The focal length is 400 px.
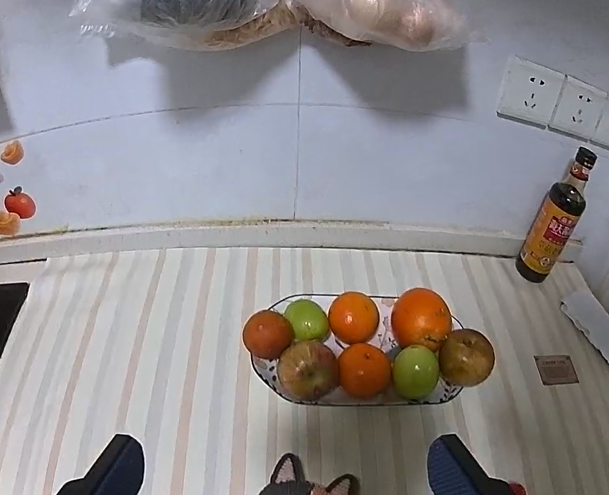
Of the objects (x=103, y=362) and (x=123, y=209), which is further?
(x=123, y=209)

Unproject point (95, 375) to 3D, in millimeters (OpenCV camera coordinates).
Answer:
(-263, 151, 431)

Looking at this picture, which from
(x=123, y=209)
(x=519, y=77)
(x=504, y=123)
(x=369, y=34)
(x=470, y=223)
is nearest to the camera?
(x=369, y=34)

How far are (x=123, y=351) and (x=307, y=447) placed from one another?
26.3 cm

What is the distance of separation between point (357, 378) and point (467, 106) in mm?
373

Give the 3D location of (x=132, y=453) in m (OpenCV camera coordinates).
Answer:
(-0.048, 0.055, 0.091)

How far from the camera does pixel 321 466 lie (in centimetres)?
37.0

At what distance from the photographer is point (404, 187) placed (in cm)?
56.5

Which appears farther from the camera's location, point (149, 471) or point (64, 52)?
point (64, 52)

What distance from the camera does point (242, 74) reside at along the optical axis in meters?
0.443

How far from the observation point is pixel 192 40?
1.182ft

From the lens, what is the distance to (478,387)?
45.0 cm

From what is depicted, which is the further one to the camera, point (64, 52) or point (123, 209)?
point (123, 209)

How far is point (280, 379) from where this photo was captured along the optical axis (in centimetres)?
39.3

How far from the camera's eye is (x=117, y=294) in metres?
0.533

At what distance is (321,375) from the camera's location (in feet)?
1.283

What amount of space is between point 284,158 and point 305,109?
78 mm

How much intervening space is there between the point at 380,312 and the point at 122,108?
0.428 meters

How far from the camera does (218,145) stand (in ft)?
1.660

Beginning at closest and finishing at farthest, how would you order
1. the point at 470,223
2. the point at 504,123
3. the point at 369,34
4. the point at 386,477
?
the point at 369,34 < the point at 386,477 < the point at 504,123 < the point at 470,223

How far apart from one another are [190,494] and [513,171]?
1.989ft

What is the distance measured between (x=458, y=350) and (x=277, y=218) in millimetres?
324

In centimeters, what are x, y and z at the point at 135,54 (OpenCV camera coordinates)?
(-19.2, -24.0, 40.6)
